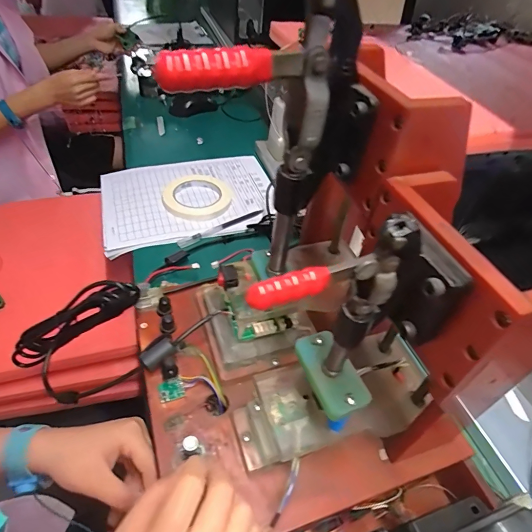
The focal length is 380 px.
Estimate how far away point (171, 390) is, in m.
0.331
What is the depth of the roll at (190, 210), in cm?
65.0
